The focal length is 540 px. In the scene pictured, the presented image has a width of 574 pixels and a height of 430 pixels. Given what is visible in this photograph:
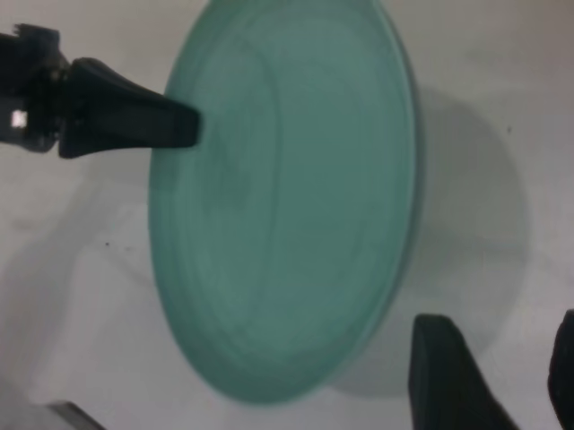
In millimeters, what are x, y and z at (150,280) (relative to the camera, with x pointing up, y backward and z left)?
(-52, -458, 111)

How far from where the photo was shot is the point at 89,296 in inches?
19.58

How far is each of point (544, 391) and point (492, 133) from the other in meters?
0.148

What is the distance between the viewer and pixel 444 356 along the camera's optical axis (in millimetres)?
103

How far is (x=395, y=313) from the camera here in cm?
33.0

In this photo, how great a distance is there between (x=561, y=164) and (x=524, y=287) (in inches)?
2.81

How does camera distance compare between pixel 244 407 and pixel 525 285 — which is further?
pixel 244 407

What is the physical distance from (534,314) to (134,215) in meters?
0.340

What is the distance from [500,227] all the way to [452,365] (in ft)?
0.757

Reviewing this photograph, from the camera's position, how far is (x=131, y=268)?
47.6cm

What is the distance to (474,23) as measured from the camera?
0.358 m

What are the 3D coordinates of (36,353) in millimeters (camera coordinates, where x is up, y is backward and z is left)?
(-127, -519, 232)

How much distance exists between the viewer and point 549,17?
0.331 m

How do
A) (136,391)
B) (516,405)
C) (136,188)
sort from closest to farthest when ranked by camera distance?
(516,405) → (136,391) → (136,188)

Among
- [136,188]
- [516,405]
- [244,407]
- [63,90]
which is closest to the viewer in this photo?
[516,405]

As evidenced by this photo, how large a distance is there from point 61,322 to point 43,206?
137 mm

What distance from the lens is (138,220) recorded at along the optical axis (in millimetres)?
486

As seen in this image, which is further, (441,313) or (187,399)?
(187,399)

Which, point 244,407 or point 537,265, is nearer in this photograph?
point 537,265

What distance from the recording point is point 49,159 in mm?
597

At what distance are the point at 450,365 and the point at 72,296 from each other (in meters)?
0.472

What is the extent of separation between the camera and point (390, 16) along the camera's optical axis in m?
0.397

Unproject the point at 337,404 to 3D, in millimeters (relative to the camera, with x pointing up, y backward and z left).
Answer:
(-113, -335, -34)
